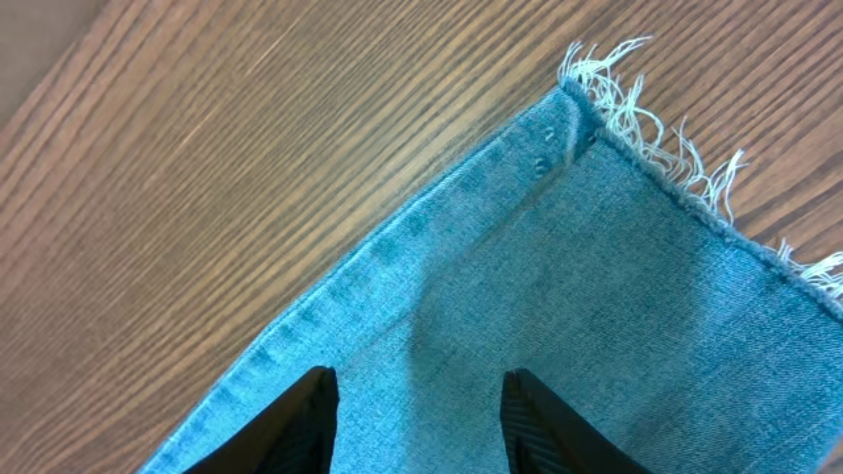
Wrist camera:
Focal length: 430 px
What's the along-axis gap between the gripper tips and the fringe (millimeters)?

Around 75 mm.

Is the fringe located at the right of the gripper, in this picture? (yes/no)

Yes.

